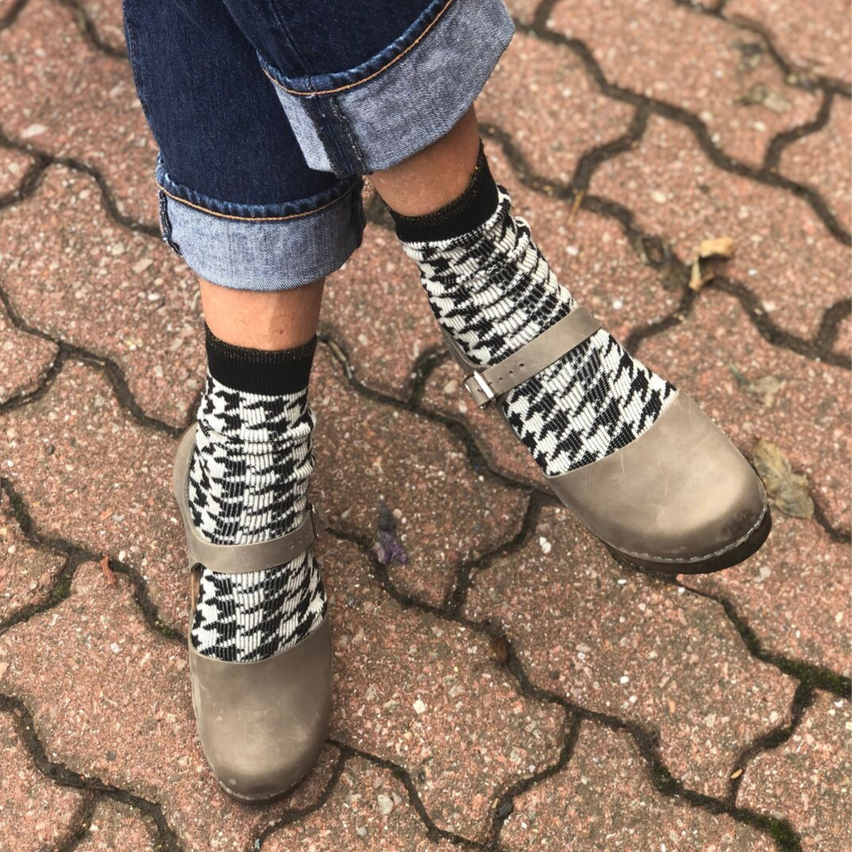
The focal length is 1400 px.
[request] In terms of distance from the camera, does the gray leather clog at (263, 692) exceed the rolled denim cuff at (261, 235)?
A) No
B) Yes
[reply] B)
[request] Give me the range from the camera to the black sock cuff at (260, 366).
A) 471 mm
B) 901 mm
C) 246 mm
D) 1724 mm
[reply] B)
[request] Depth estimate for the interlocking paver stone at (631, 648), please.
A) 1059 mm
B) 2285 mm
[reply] A)
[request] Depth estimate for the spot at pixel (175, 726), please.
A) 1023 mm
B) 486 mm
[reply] A)
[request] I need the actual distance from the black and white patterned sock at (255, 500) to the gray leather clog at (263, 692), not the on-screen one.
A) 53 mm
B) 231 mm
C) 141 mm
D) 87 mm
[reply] C)
